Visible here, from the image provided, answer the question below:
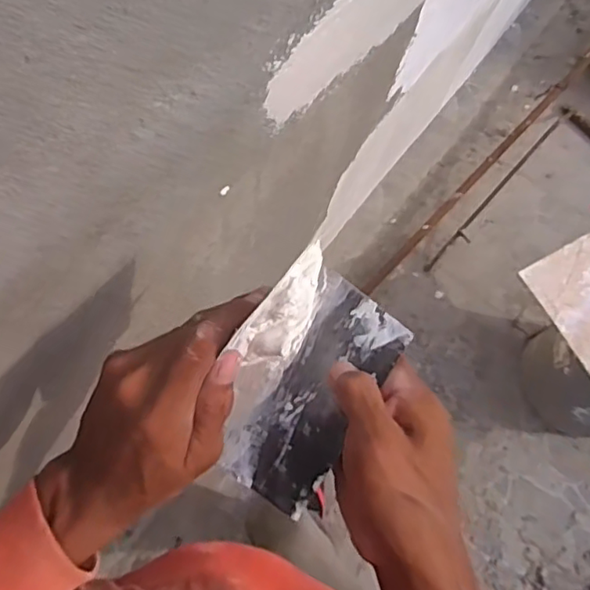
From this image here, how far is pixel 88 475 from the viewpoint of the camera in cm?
32.6

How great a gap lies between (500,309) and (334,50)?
3.672ft

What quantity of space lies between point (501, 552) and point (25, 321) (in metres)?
1.364

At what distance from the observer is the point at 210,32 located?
28.0 cm

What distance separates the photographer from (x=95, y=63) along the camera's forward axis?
222 mm

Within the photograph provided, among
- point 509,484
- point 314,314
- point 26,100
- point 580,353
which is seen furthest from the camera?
point 509,484

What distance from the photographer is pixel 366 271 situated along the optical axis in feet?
5.025

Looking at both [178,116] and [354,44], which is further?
[354,44]

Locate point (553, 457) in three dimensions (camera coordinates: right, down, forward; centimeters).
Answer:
(59.0, 35.2, 147.8)

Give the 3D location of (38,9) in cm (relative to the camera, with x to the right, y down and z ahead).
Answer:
(-8.8, -9.7, 17.4)

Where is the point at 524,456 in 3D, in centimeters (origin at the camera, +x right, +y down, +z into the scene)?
(52.1, 34.9, 146.6)

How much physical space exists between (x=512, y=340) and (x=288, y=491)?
130.7 cm

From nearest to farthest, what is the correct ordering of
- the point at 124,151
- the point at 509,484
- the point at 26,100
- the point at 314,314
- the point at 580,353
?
the point at 26,100 → the point at 124,151 → the point at 314,314 → the point at 580,353 → the point at 509,484

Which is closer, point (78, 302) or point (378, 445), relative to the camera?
point (378, 445)

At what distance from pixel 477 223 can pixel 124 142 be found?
1.424 meters

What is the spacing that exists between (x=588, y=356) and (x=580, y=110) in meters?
0.927

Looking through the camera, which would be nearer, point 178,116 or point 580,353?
point 178,116

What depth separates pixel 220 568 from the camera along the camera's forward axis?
525mm

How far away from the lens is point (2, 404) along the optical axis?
1.336 feet

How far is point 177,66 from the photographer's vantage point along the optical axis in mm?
277

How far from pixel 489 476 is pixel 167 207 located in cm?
127.4

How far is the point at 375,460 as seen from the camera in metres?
0.303

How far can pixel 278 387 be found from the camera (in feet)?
1.212
